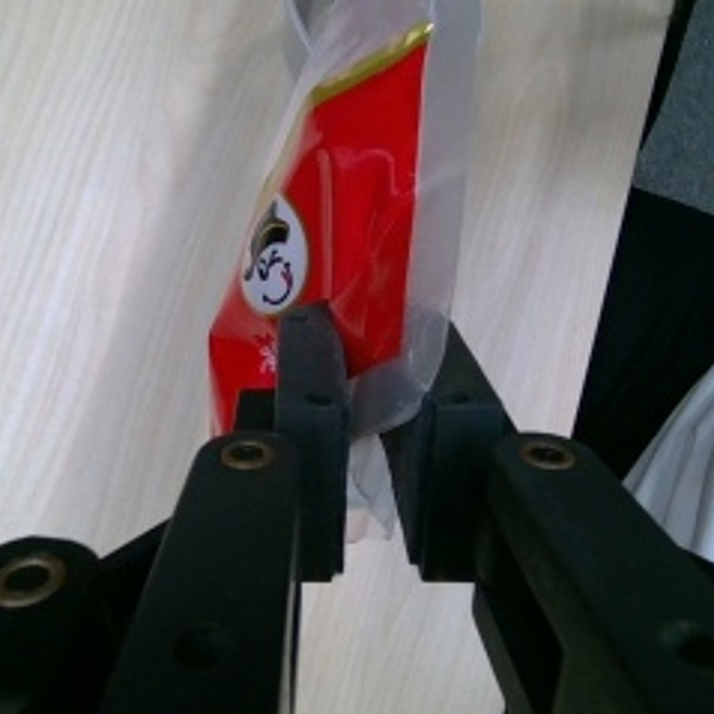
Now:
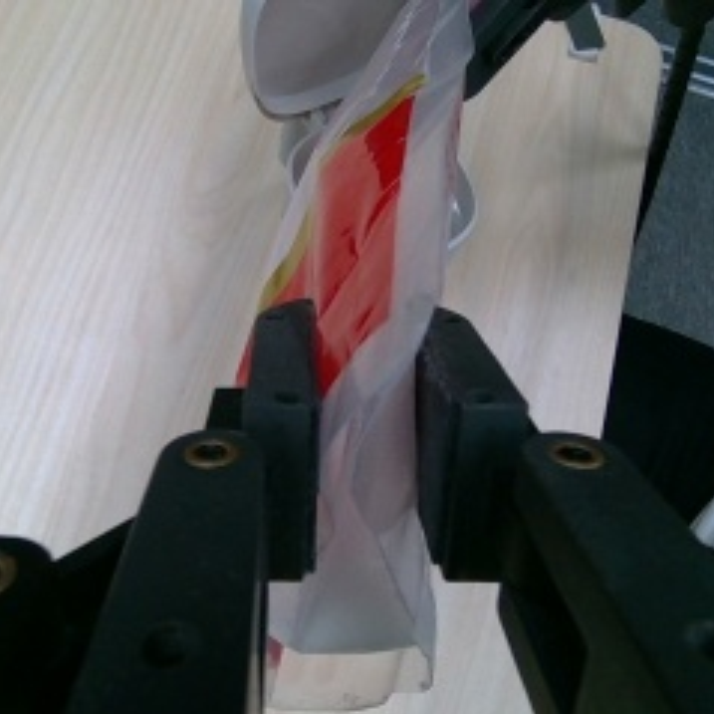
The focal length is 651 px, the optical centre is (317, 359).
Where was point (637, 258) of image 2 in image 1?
[662, 154]
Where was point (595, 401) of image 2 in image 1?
[600, 256]
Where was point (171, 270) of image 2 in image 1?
[172, 119]
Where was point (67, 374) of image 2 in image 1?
[70, 223]
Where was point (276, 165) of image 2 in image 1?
[280, 9]
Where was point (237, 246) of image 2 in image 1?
[239, 95]
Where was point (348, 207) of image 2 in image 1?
moved
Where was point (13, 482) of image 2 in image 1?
[21, 326]
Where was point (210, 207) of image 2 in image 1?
[211, 55]
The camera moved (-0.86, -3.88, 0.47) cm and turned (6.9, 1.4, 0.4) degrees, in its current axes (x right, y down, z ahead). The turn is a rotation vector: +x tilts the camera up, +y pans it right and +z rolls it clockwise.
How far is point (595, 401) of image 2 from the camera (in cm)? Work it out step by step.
Same point in image 1: (600, 256)
Lens distortion: small
Without the rotation = (600, 256) rotated by (-6.9, -1.4, -0.4) degrees = (578, 334)
Parallax in y = 334 - 401 = -67 px
Pixels from centre = 334 - 359 = -25 px
Depth = (focal length * move down - pixels from centre * move ahead) / parallax = (651 * (-3.88) - (-25) * 0.47) / (-67) = (-2525.88 - (-11.75)) / (-67) = -2514.13 / (-67) = 37.5 cm
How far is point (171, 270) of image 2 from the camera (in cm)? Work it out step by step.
Same point in image 1: (172, 119)
Lens distortion: small
Without the rotation = (172, 119) rotated by (-6.9, -1.4, -0.4) degrees = (159, 205)
Parallax in y = 205 - 270 = -65 px
Pixels from centre = 205 - 359 = -154 px
Depth = (focal length * move down - pixels from centre * move ahead) / parallax = (651 * (-3.88) - (-154) * 0.47) / (-65) = (-2525.88 - (-72.38)) / (-65) = -2453.5 / (-65) = 37.7 cm
